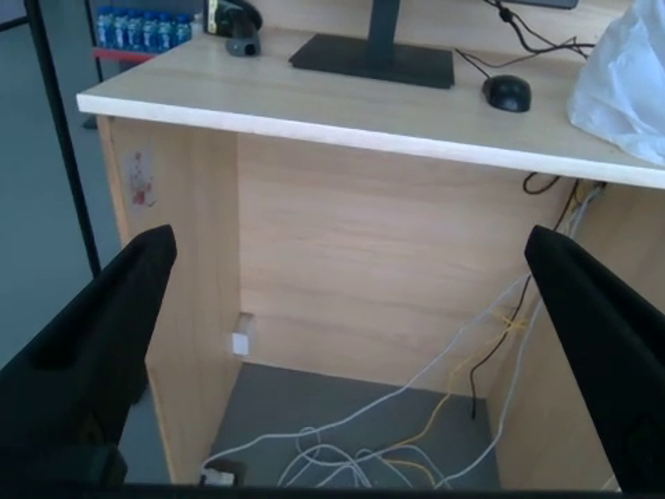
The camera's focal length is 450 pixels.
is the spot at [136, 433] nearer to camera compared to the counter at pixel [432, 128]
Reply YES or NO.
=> NO
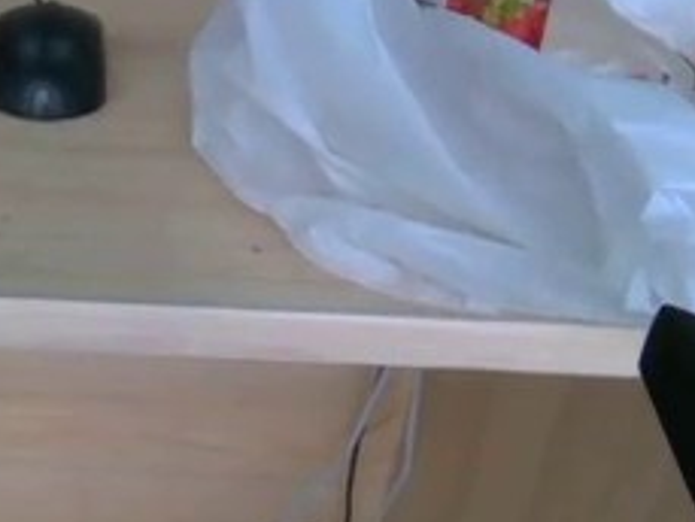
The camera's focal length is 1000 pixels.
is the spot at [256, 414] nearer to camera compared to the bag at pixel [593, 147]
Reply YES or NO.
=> NO
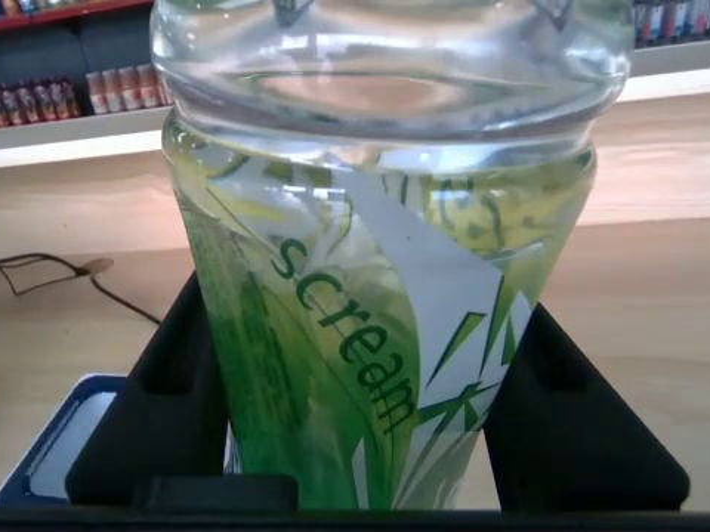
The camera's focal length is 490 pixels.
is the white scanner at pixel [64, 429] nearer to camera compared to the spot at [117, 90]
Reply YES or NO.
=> YES
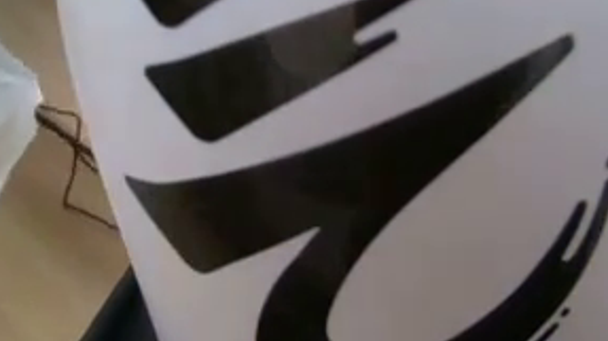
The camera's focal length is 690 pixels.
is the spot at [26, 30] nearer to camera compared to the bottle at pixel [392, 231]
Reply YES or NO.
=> NO
